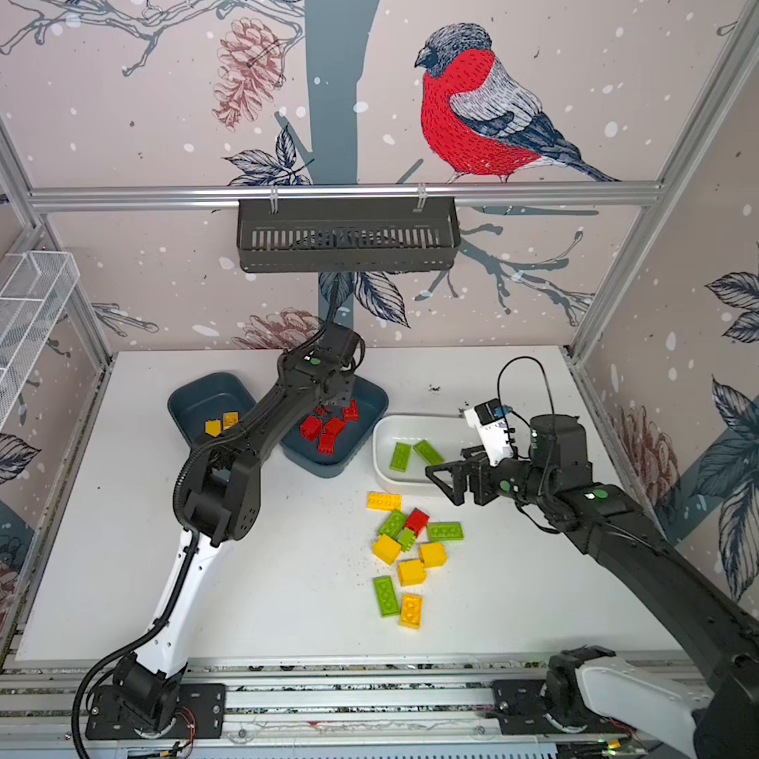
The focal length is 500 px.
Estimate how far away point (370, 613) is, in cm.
84.5
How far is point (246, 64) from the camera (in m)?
0.832
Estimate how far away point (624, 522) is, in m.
0.559
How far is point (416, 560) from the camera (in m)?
0.883
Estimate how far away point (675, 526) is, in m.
0.952
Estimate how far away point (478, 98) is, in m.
0.871
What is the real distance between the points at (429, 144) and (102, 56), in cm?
58.1
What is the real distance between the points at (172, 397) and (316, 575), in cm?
48.8
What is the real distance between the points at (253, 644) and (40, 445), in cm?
59.1
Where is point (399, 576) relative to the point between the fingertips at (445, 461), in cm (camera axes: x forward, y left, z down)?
5.3, 6.8, 20.9
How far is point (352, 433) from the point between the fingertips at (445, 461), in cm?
25.4
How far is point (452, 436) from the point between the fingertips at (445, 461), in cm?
25.8
